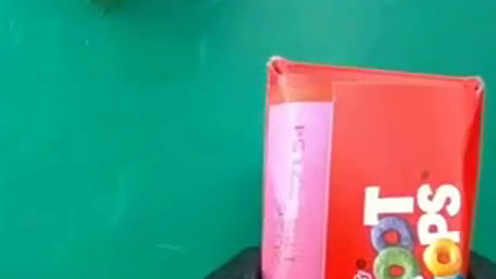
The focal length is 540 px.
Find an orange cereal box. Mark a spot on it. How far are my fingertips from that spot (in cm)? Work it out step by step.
Where the fingertips would meet: pixel (359, 270), depth ≈ 11.0 cm
Orange cereal box: pixel (373, 131), depth ≈ 9.1 cm
Ahead = object depth - fingertip depth = 9.1 - 11.0 = -1.9 cm
Right of the fingertips ≈ 0.1 cm
Down from the fingertips ≈ -2.7 cm
Distance = √(ahead² + right² + down²) = √((-1.9)² + 0.1² + (-2.7)²) = 3.3 cm
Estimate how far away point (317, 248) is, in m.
0.089
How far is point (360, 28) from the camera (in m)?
0.237
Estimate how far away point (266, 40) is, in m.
0.231
